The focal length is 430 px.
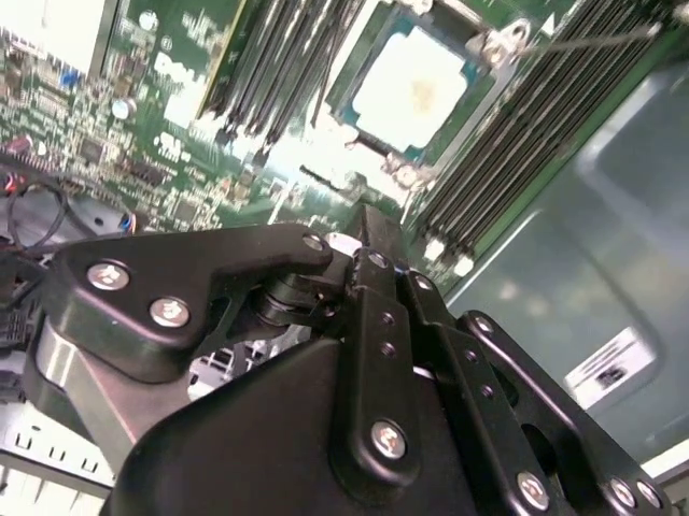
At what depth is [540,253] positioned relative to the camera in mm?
213

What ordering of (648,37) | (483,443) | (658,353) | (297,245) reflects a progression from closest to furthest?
(483,443) → (297,245) → (658,353) → (648,37)

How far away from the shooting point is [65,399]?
2.97 inches

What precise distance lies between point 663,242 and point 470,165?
0.317 ft

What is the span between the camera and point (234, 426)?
6.2 cm

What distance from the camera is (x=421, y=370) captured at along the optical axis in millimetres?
99

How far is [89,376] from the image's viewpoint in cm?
6.7

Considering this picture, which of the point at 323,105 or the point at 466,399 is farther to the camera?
the point at 323,105

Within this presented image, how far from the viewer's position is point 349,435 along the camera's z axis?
0.063 metres

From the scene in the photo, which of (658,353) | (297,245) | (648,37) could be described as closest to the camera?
(297,245)

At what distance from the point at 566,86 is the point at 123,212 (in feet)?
0.820

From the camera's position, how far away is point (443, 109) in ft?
0.674

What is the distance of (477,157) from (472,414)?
0.171m

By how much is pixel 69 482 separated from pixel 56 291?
26.3 cm

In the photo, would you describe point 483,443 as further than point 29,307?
No

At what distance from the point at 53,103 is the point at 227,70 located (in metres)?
0.104

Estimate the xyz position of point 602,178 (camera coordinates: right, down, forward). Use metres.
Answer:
(0.122, -0.036, 0.199)

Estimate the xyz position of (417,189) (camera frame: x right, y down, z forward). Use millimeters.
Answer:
(40, -35, 232)

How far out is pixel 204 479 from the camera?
0.053 meters

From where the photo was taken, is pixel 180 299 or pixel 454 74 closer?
pixel 180 299

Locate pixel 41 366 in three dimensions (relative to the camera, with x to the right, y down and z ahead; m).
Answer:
(-0.053, 0.020, 0.074)

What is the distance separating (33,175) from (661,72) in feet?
1.067

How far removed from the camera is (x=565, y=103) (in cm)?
20.7
